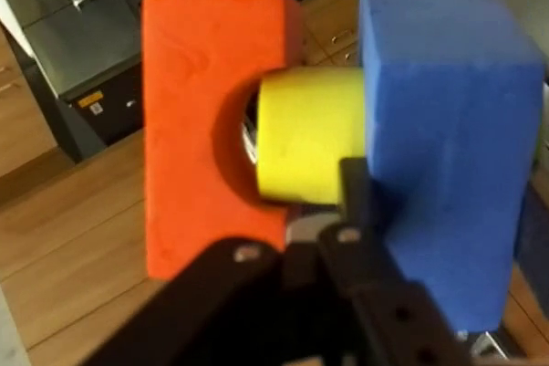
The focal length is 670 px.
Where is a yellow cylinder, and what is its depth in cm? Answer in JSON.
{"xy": [312, 132], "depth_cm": 16.5}
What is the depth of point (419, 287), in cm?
10.1
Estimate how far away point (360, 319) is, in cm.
9.4
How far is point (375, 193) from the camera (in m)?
0.152
